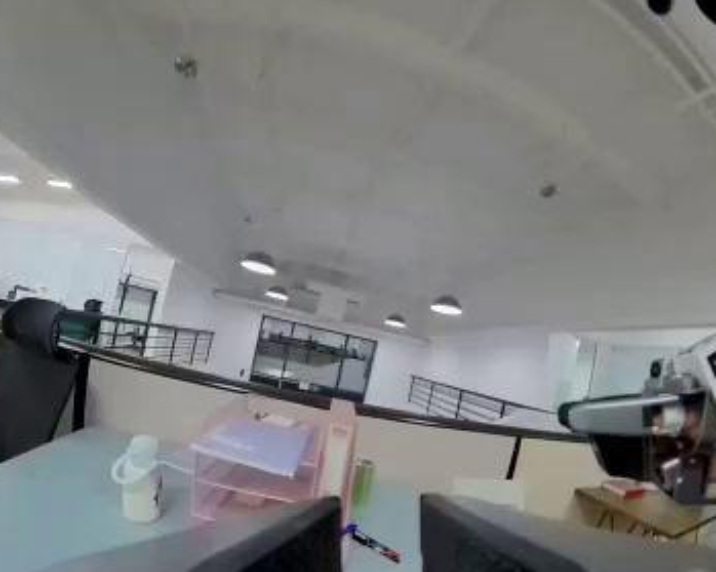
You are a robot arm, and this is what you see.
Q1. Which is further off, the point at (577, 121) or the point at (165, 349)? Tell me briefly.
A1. I'd go with the point at (165, 349).

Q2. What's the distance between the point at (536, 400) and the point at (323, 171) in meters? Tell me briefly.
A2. I get 4.74 m.

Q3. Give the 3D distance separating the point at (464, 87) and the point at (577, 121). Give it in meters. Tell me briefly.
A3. roughly 1.09 m

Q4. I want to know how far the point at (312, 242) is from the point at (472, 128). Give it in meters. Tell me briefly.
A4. About 3.58 m, straight-line.

